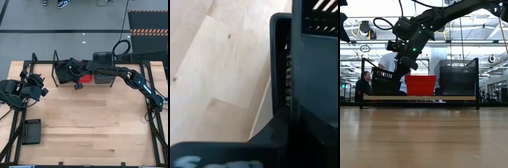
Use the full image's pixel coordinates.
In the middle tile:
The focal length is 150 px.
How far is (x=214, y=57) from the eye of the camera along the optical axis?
0.20 meters

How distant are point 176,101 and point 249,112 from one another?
8.2 cm

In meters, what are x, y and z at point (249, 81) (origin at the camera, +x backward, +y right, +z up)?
(-0.196, -0.005, 0.003)

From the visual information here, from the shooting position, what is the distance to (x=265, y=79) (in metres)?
0.20

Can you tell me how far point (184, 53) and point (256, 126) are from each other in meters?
0.12

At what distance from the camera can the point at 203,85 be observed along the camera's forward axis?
0.615 ft

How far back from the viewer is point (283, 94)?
0.15 metres

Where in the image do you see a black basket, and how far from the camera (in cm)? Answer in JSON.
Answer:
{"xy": [293, 60], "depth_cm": 8.1}

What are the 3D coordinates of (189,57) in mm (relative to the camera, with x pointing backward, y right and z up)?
(-191, -75, 32)

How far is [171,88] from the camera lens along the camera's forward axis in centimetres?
18.2

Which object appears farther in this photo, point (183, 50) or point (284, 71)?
point (183, 50)

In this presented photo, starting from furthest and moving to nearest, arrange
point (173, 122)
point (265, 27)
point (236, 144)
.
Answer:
point (265, 27)
point (173, 122)
point (236, 144)

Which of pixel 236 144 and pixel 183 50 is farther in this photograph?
pixel 183 50

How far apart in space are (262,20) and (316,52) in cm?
9.2

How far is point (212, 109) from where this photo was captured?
7.25 inches

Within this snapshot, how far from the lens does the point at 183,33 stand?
0.638ft

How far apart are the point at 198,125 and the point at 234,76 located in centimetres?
7.0

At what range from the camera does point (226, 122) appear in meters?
0.18
